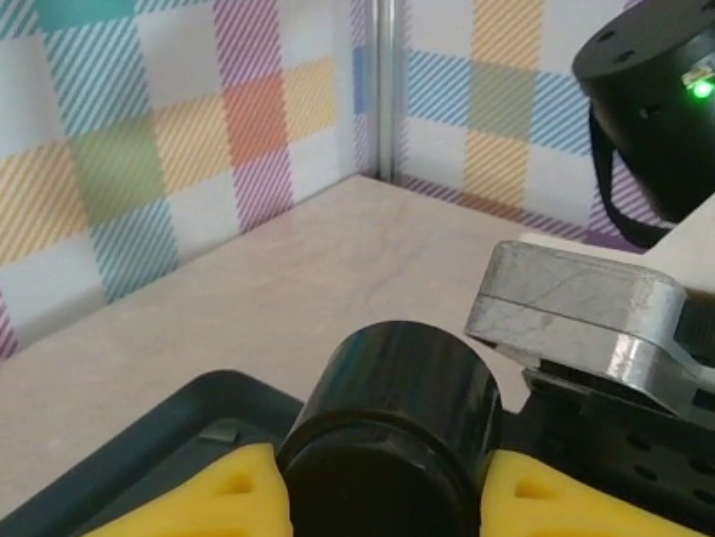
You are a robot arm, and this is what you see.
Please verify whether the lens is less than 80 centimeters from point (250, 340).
yes
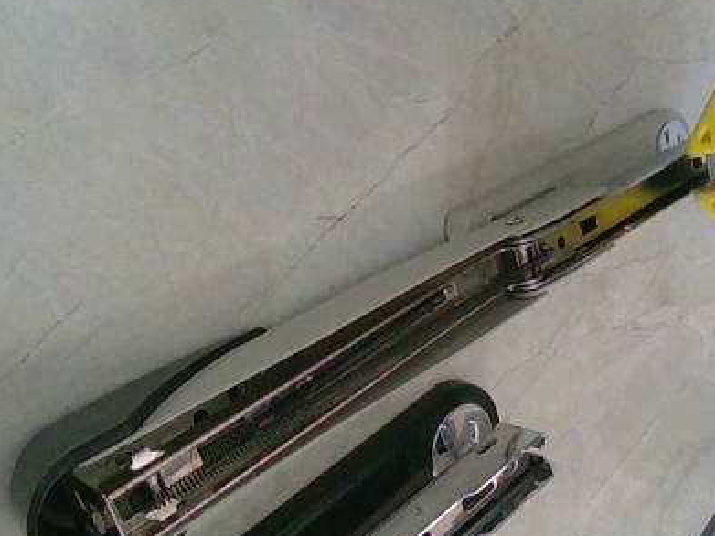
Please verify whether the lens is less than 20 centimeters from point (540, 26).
no
